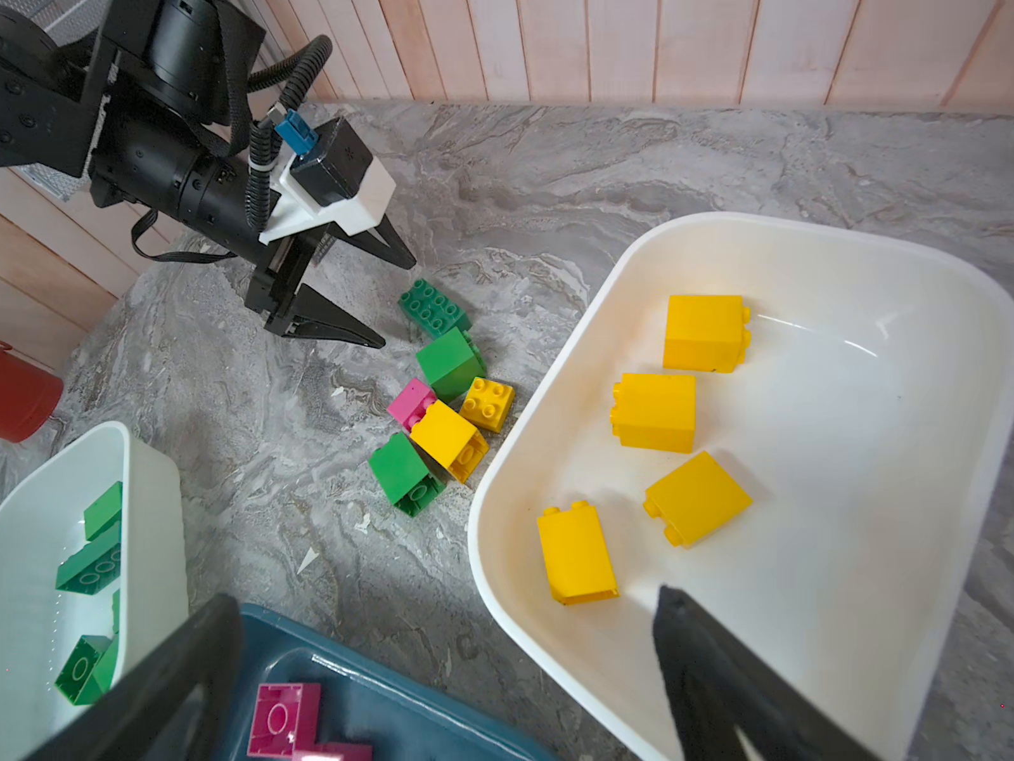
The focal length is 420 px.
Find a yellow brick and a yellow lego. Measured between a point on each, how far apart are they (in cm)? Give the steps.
Yellow brick: pixel (652, 416), depth ≈ 23.9 cm
Yellow lego: pixel (580, 574), depth ≈ 21.3 cm
Offset across the image ≈ 8.7 cm
Depth offset = 23.9 − 21.3 = 2.6 cm
Distance = √(offset across the image² + depth offset²) = √(8.7² + 2.6²) = 9.1 cm
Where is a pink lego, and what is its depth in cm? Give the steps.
Pixel: (289, 704)
Edge pixels: (254, 716), (316, 723)
Size in the image = √((316 − 254)² + (723 − 716)²) = 62 px
True size ≈ 3.7 cm
Distance from the camera = focal length × true size / size in the image = 420 × 3.7 / 62 = 25.1 cm
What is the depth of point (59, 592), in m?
0.383
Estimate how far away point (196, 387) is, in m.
0.463
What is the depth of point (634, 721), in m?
0.162
